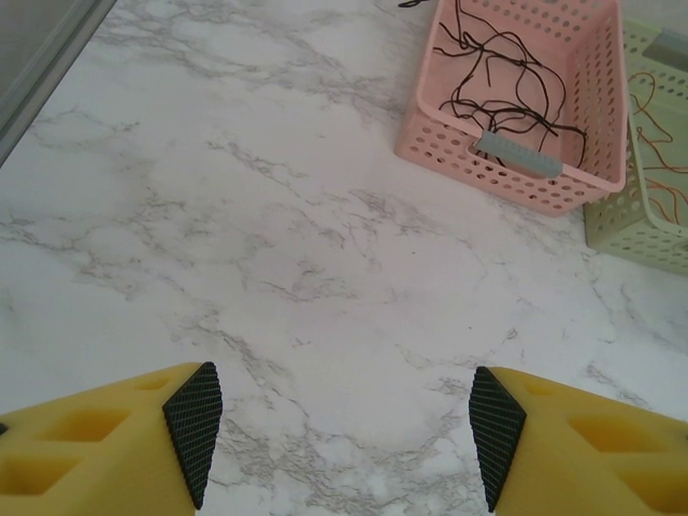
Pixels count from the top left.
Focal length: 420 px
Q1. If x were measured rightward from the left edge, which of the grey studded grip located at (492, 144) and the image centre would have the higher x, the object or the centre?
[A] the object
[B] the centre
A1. [A]

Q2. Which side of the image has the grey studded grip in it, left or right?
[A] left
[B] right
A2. [B]

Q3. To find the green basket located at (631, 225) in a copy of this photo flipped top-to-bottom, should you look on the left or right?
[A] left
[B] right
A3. [B]

